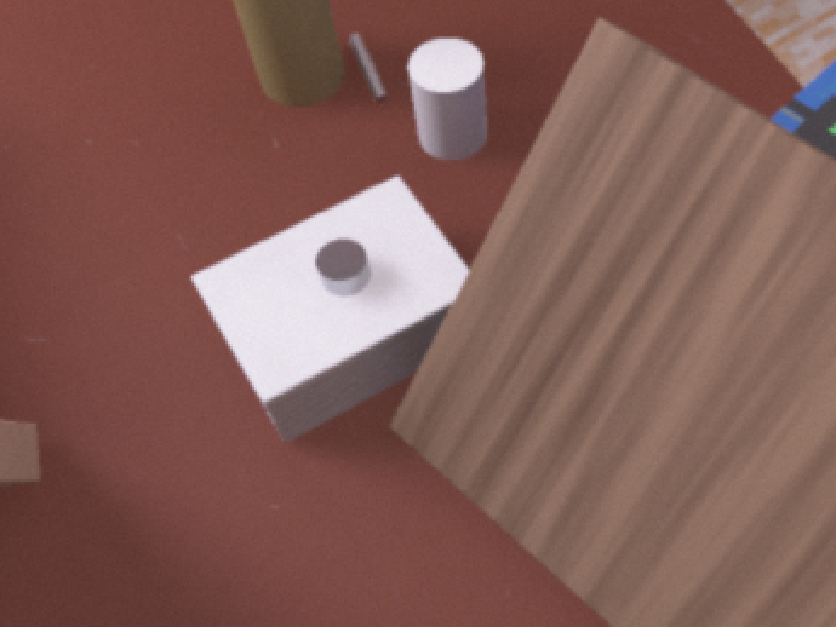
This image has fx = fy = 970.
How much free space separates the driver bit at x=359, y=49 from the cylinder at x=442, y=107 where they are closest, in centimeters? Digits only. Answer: 1.7
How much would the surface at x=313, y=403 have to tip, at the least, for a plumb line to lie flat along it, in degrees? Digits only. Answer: 0
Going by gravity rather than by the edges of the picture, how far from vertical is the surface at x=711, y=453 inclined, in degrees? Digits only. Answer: 43
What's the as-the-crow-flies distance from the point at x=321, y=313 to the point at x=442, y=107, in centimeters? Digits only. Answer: 8.6
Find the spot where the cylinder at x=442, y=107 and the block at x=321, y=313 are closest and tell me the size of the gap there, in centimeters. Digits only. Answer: 3.1
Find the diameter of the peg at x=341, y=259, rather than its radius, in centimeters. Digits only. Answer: 1.5
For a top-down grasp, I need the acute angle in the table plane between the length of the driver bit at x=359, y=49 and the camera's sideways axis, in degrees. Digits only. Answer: 72
